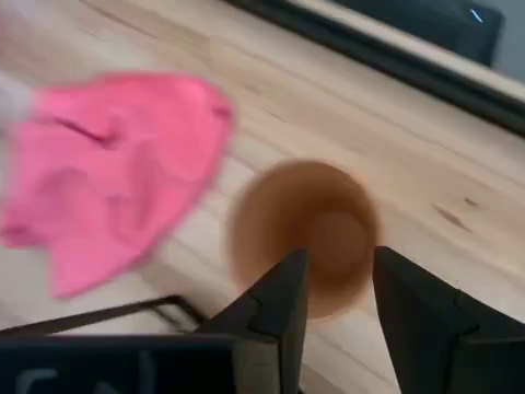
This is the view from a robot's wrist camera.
The pink cloth @ 108,170 is at a depth of 333 millimeters.
The off-center distance of the pink cloth @ 108,170 from the gripper centerline is 204 millimeters left.
